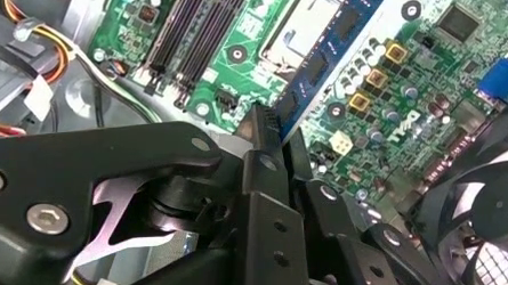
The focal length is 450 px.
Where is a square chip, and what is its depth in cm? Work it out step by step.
Position in the image: (457, 23)
Endpoints: (445, 14), (472, 34)
Size in pixels = √((472 − 445)² + (34 − 14)²) = 34 px
Real size ≈ 2.1 cm
Distance from the camera = focal length × real size / size in pixels = 450 × 2.1 / 34 = 27.8 cm
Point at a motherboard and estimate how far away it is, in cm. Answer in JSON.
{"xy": [378, 80], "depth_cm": 28.1}
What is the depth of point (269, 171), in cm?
12.0
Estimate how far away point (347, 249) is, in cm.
9.7
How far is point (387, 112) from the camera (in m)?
0.296
